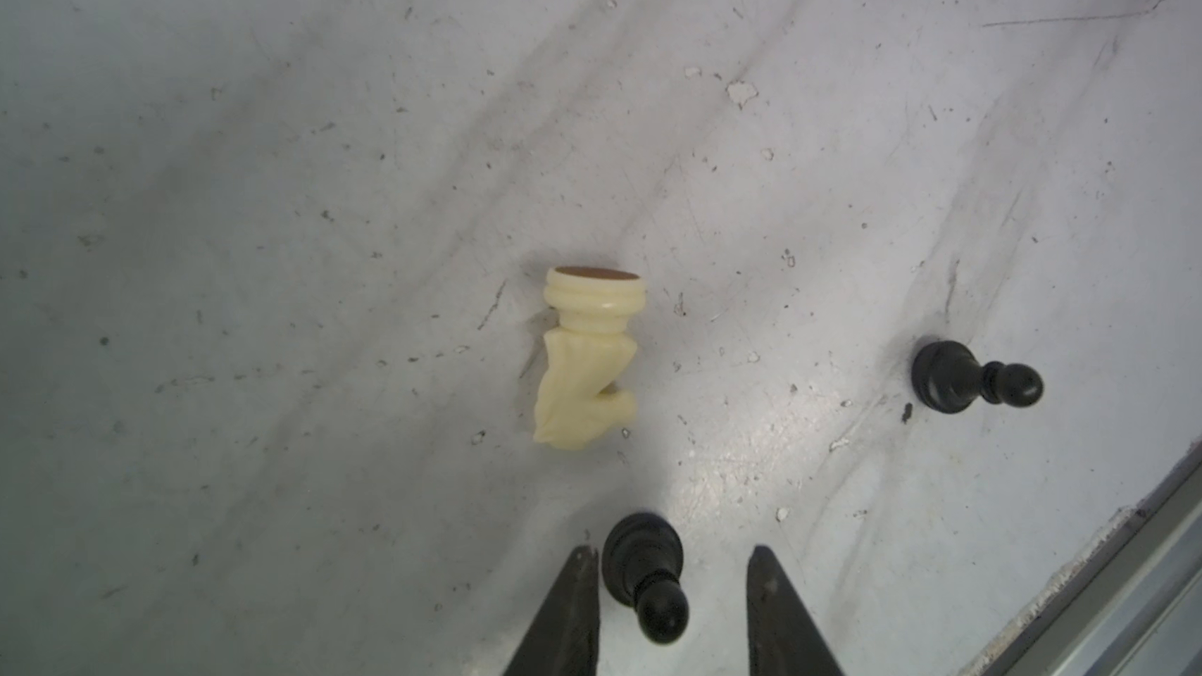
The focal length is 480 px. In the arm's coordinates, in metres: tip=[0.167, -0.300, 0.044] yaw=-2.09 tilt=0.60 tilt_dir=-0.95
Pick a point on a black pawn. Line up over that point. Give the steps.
Black pawn: at (641, 553)
Where the gripper would land: (637, 523)
Gap right in the picture: about 0.000 m
Gap up in the picture: about -0.004 m
Picture right, in the arm's axes = (cos(yaw), sin(yaw)) = (cos(-2.09), sin(-2.09)) = (-0.496, -0.868)
Picture up, in the arm's axes = (-sin(yaw), cos(yaw)) = (0.868, -0.496)
Move = gap right * picture right + gap up * picture up = 0.000 * (-0.496, -0.868) + (-0.004) * (0.868, -0.496) = (-0.003, 0.002) m
Target = tip + move = (0.167, -0.300) + (-0.003, 0.002) = (0.164, -0.298) m
Length of the move = sqrt((-0.003)^2 + 0.002^2) = 0.004 m
Lined up to begin with (within 0.02 m)? 0.004 < 0.02, so yes
